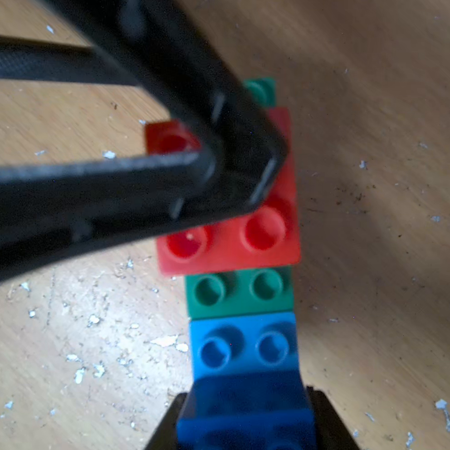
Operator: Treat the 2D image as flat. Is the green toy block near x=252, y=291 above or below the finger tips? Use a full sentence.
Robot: The green toy block near x=252, y=291 appears above the finger tips in the 2D image.
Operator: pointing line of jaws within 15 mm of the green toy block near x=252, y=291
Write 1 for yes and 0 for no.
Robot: 0
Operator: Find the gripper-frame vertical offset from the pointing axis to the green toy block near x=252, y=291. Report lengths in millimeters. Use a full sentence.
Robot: The TCP, moving up or down in the gripper's own frame to center on the green toy block near x=252, y=291, needs to go 37 mm up.
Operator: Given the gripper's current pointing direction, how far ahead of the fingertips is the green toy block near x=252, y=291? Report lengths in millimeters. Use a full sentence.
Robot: Projected onto the approach axis, the distance from the fingertips to the green toy block near x=252, y=291 comes to 7 mm.
